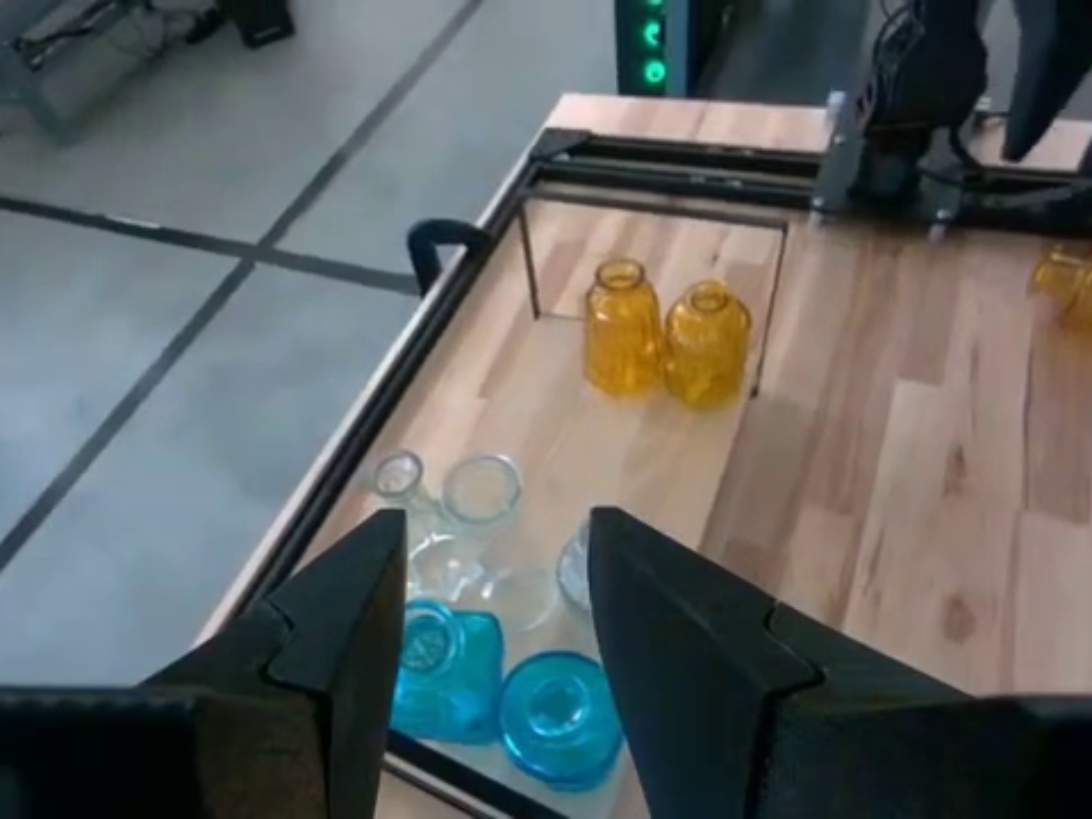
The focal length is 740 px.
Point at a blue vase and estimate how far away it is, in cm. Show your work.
Pixel: (451, 656)
Opposite edges: (442, 741), (458, 612)
Span in pixels = √((458 − 442)² + (741 − 612)²) = 130 px
Actual span ≈ 6.8 cm
Distance = focal length × actual span ÷ span in pixels = 740 × 6.8 ÷ 130 = 38.7 cm
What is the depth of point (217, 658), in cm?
6.3
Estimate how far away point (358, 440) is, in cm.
68.9
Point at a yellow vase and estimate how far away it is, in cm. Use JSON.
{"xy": [710, 321], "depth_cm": 51.8}
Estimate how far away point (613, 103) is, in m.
0.949
